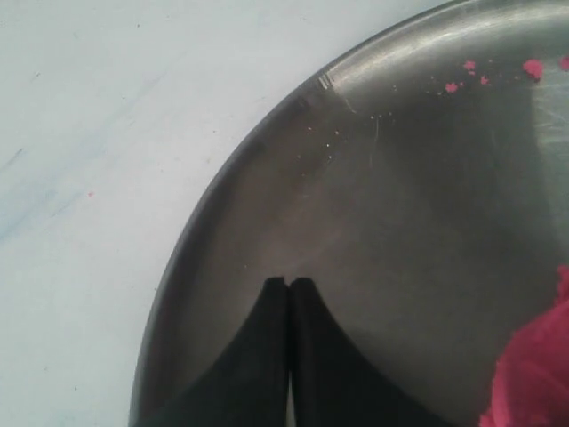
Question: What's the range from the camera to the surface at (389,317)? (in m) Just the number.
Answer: 0.140

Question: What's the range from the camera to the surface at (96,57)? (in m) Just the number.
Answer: 0.281

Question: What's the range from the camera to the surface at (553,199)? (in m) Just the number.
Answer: 0.140

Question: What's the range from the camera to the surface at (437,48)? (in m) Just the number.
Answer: 0.174

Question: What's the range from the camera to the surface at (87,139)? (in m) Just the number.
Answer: 0.243

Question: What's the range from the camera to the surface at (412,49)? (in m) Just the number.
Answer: 0.176

